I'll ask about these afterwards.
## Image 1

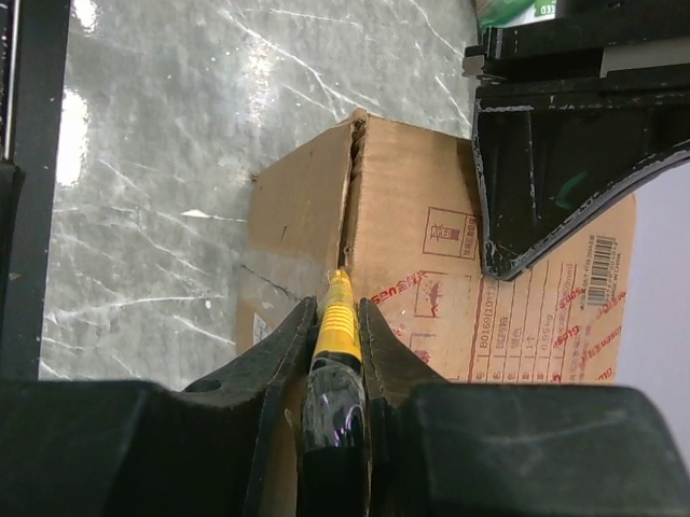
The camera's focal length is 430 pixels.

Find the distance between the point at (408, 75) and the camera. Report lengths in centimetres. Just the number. 48.3
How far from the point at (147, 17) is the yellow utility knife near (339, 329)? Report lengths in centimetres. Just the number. 39.9
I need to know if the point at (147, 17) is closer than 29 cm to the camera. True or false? False.
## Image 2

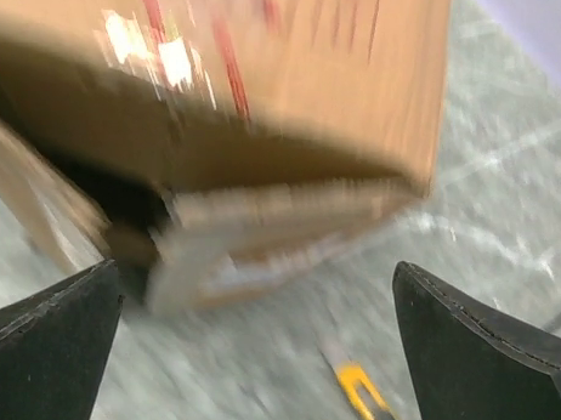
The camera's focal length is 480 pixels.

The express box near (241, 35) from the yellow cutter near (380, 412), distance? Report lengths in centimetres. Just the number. 34.1
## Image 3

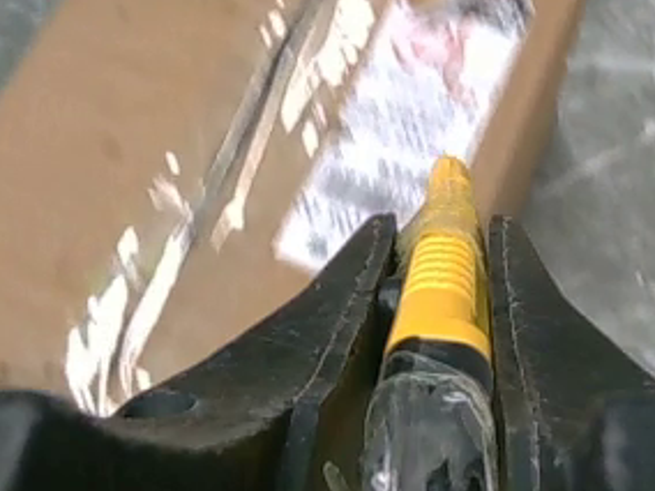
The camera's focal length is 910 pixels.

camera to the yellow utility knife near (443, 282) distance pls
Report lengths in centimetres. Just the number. 11.3
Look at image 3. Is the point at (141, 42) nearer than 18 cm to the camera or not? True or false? False.
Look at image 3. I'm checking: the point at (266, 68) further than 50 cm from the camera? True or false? False.
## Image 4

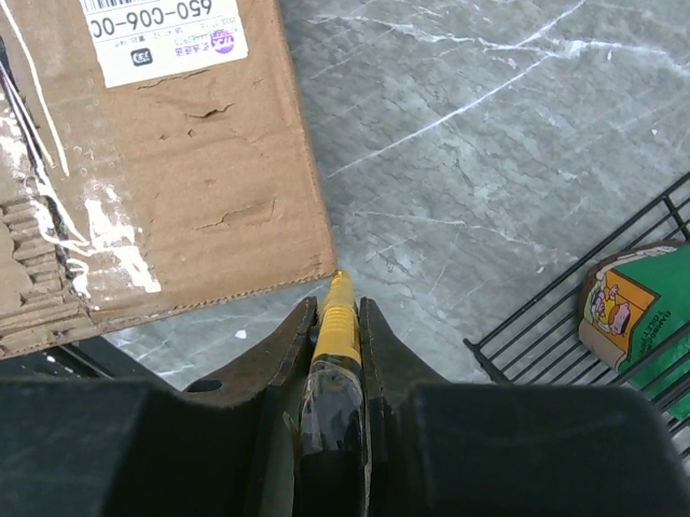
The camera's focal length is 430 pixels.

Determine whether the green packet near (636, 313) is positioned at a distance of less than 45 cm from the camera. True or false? True.
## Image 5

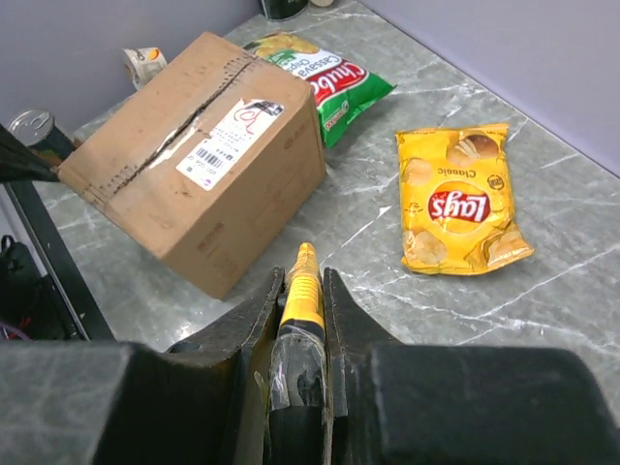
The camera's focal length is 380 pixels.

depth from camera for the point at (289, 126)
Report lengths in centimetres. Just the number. 43.7
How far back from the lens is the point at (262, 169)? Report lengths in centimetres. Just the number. 43.7
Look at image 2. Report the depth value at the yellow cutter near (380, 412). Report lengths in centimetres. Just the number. 39.2
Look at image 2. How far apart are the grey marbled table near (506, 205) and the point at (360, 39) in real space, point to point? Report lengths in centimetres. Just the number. 39.7
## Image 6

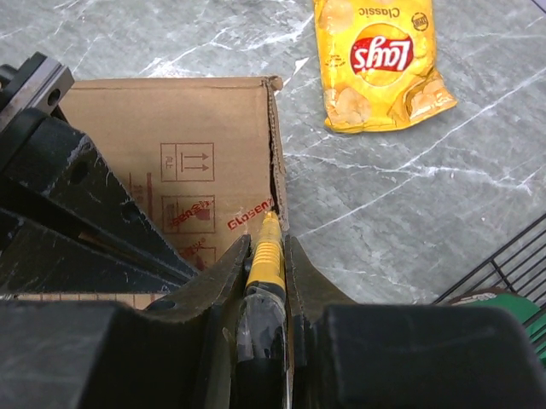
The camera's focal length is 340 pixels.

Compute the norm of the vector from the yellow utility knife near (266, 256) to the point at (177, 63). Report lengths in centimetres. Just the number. 41.2
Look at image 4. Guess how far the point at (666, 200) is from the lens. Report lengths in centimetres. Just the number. 35.9
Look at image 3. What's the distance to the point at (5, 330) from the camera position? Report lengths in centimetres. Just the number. 33.0
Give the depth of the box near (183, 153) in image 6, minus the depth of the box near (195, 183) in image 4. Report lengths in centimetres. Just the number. 3.5
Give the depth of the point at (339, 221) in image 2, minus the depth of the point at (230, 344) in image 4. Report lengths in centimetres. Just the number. -19.0
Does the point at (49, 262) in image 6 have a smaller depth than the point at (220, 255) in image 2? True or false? True.
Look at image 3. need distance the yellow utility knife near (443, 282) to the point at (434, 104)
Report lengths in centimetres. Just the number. 22.7
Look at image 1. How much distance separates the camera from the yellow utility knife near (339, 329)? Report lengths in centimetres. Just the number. 10.9
